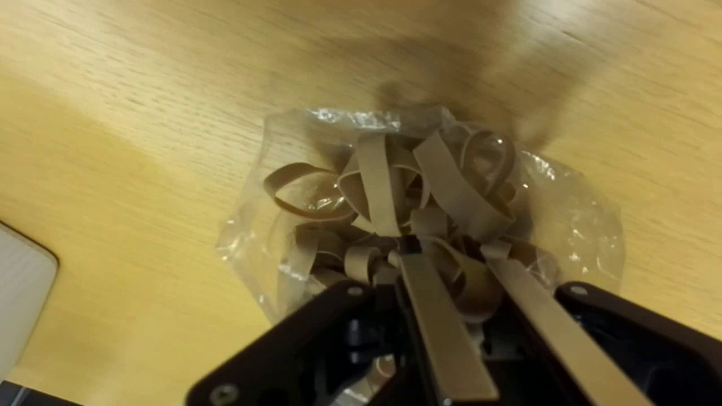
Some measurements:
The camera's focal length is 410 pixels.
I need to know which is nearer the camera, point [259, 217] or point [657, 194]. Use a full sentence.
Of point [657, 194] and point [259, 217], the one nearer the lens is point [657, 194].
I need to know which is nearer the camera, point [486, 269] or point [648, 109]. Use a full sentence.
Of point [648, 109] and point [486, 269], the one nearer the lens is point [486, 269].
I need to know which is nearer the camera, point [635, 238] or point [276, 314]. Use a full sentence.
Of point [276, 314] and point [635, 238], the one nearer the lens is point [635, 238].
